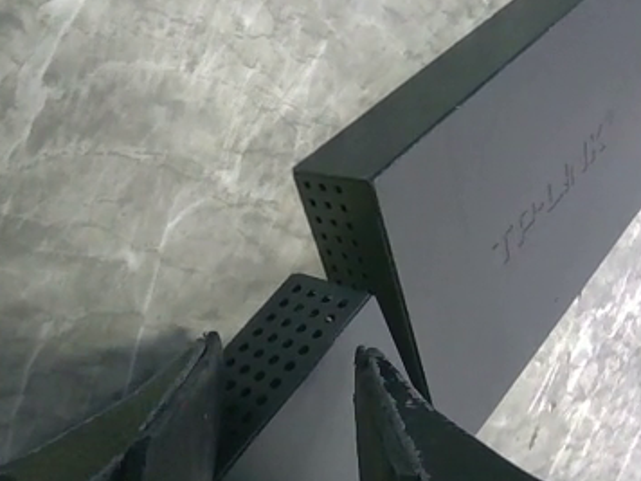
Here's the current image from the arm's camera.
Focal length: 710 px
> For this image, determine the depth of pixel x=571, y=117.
22.4 centimeters, roughly.
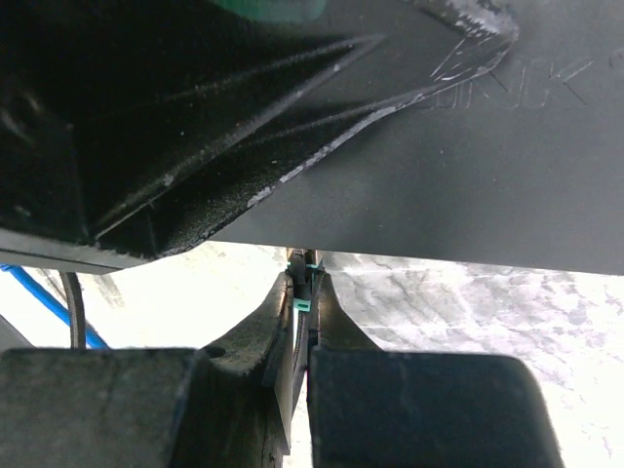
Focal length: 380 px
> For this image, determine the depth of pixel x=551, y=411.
16.0 centimeters, roughly.
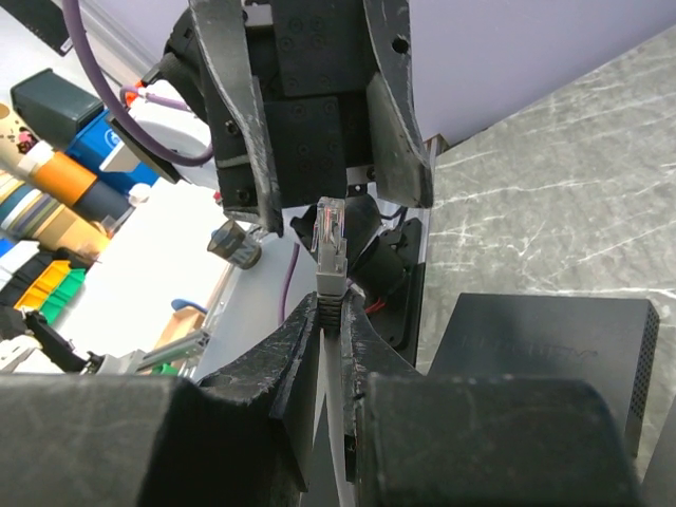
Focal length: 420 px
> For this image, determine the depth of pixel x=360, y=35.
18.9 centimeters, roughly.
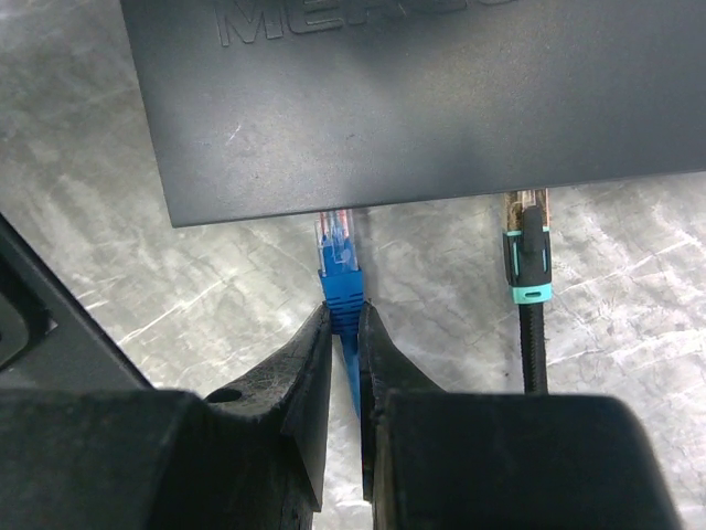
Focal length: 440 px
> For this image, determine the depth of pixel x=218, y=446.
3.7 centimeters, roughly.
